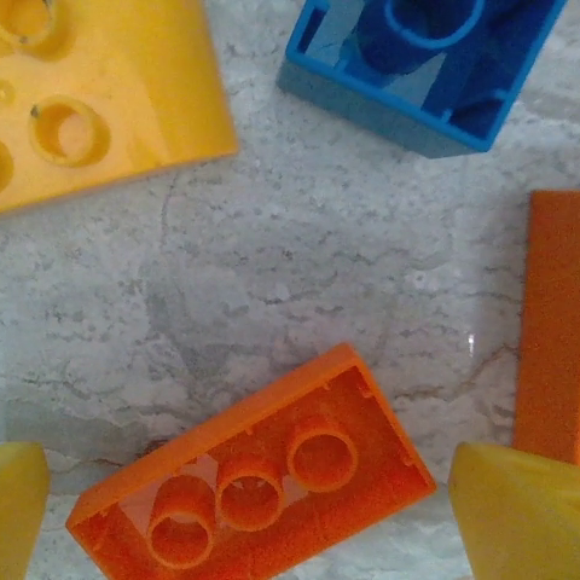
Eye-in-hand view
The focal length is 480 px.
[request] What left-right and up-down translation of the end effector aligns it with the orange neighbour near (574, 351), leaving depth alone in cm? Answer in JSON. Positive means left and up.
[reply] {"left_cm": -5.7, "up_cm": 2.7}
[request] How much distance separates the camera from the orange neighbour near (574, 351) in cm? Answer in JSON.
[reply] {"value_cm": 8.2}
